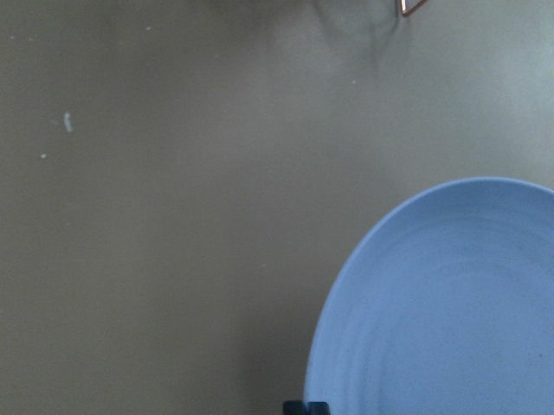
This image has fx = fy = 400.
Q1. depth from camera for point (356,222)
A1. 26.6 cm

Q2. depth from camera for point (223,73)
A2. 24.3 cm

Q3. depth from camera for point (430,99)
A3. 30.7 cm

